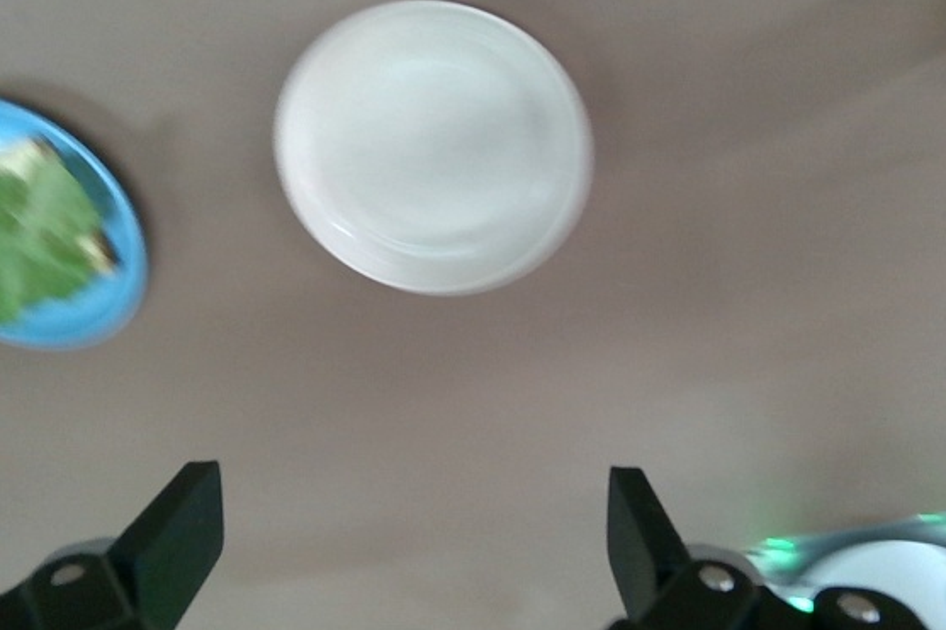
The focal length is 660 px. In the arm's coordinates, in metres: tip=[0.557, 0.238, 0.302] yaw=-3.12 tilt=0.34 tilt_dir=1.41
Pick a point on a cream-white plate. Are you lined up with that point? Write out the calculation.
Cream-white plate: at (435, 143)
Going straight down, the gripper lands at: (471, 129)
Offset right in the image ≈ -0.023 m
Offset up in the image ≈ -0.010 m
Image right, in the arm's axes = (cos(yaw), sin(yaw)) = (cos(-3.12), sin(-3.12)) = (-1.000, -0.022)
Image up, in the arm's axes = (-sin(yaw), cos(yaw)) = (0.022, -1.000)
Move = offset right * image right + offset up * image up = -0.023 * (-1.000, -0.022) + (-0.010) * (0.022, -1.000) = (0.023, 0.011) m
Goal = tip + move = (0.557, 0.238) + (0.023, 0.011) = (0.580, 0.249) m
Distance to move = sqrt(0.023^2 + 0.011^2) = 0.025 m
Lined up (within 0.02 m)? 0.025 >= 0.02, so no
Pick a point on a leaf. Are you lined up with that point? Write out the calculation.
Leaf: at (5, 233)
Going straight down, the gripper lands at: (471, 129)
Offset right in the image ≈ -0.334 m
Offset up in the image ≈ -0.072 m
Image right, in the arm's axes = (cos(yaw), sin(yaw)) = (cos(-3.12), sin(-3.12)) = (-1.000, -0.022)
Image up, in the arm's axes = (-sin(yaw), cos(yaw)) = (0.022, -1.000)
Move = offset right * image right + offset up * image up = -0.334 * (-1.000, -0.022) + (-0.072) * (0.022, -1.000) = (0.332, 0.079) m
Goal = tip + move = (0.557, 0.238) + (0.332, 0.079) = (0.889, 0.317) m
Distance to move = sqrt(0.332^2 + 0.079^2) = 0.341 m
Lined up (within 0.02 m)? 0.341 >= 0.02, so no
